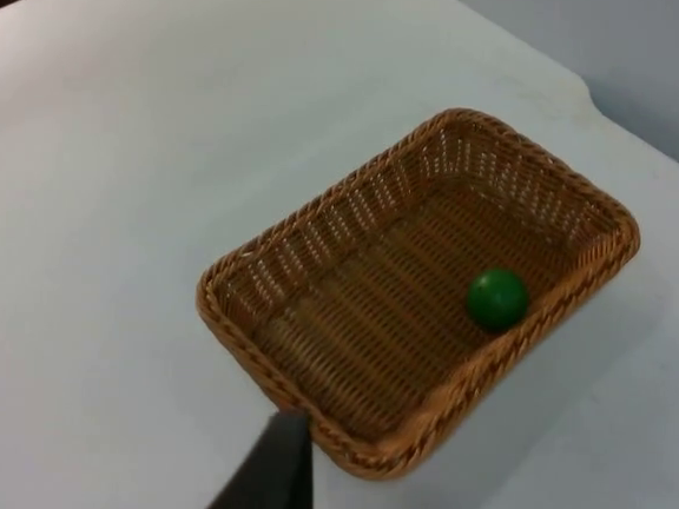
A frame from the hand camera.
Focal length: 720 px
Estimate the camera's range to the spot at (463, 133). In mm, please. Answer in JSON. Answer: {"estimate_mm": 604}
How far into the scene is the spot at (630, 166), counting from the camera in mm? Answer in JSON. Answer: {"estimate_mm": 662}
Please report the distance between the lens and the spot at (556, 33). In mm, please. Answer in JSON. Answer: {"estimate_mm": 736}
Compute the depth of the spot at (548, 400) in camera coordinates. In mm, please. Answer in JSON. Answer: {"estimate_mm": 515}
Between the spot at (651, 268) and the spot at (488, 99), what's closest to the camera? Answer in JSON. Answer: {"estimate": "spot at (651, 268)"}
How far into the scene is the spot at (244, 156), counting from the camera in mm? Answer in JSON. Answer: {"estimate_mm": 661}
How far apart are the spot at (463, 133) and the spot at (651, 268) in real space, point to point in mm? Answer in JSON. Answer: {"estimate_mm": 189}
